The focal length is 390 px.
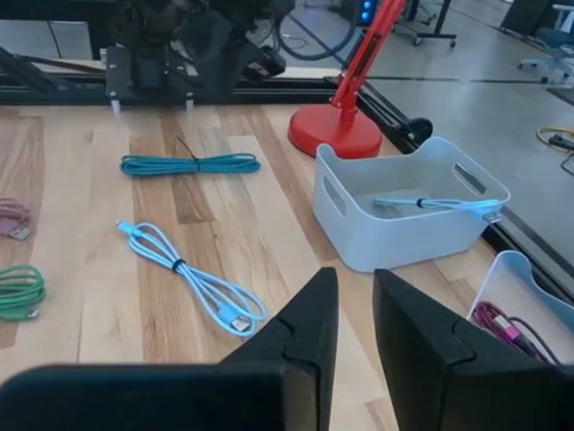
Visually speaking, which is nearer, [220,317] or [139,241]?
[220,317]

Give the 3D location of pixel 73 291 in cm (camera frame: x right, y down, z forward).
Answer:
(-18.5, 6.6, 35.2)

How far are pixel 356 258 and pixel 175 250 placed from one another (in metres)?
0.182

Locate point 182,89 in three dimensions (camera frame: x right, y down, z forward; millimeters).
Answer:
(-165, -202, 637)

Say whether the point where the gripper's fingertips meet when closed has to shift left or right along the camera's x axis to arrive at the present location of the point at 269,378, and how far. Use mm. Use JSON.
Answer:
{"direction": "left", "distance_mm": 20}

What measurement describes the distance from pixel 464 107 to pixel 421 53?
1527 mm

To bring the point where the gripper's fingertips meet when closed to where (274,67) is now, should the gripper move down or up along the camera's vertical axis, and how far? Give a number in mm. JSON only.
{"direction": "up", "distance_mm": 200}

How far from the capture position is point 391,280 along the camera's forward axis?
0.312 feet

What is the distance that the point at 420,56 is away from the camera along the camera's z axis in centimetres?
446.4

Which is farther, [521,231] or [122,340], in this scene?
[521,231]

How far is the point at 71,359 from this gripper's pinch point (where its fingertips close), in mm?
281

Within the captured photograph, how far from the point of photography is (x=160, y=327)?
0.333 m

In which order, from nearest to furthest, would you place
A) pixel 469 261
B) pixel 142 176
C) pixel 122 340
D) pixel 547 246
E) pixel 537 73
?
pixel 122 340 → pixel 469 261 → pixel 142 176 → pixel 547 246 → pixel 537 73

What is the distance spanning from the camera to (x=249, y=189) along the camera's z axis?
1.632ft

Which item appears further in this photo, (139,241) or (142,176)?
(142,176)

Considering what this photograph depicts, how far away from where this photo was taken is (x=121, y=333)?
32.6 cm

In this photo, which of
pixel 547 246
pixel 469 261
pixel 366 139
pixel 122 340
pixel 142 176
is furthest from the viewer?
pixel 547 246

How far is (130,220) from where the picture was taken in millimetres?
430

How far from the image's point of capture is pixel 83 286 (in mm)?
356

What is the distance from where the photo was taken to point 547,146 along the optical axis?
3009 millimetres

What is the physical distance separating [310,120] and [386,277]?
1.775 feet

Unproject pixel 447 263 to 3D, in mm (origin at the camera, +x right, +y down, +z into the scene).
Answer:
(185, 55, 434)

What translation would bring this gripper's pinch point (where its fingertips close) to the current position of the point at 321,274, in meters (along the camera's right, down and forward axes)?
(-0.010, -0.004, -0.007)

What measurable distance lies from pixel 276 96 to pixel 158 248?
1.348 ft

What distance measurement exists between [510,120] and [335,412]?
3.764 meters

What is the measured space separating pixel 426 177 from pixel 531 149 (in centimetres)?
301.3

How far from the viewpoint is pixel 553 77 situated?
4442 mm
